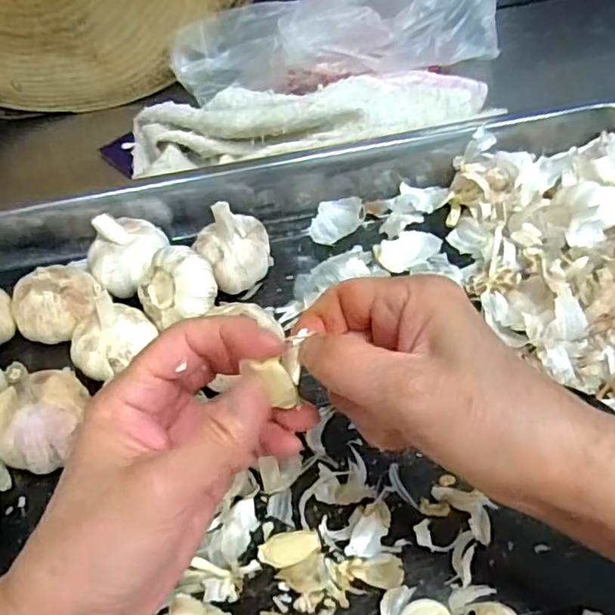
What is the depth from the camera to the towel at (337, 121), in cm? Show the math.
Opposite edges: (132, 145), (486, 84)
Actual size parallel to the image plane ≈ 31.0 cm
Size in the image = sqrt((486 - 132)^2 + (145 - 84)^2) = 359 px
Focal length ≈ 580 px
Depth = focal length * actual size / size in the image = 580 * 31.0 / 359 = 50.1 cm
